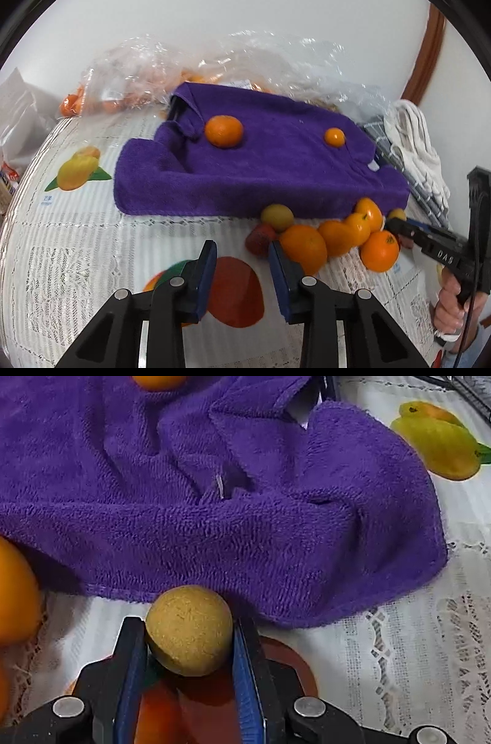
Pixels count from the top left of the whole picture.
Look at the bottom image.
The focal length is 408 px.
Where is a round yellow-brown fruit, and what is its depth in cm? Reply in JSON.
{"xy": [190, 628], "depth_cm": 10.9}
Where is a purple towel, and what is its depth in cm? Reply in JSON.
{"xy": [115, 473], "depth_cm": 17.8}
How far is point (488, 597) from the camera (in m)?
0.119
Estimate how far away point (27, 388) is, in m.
0.259
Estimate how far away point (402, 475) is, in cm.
11.9
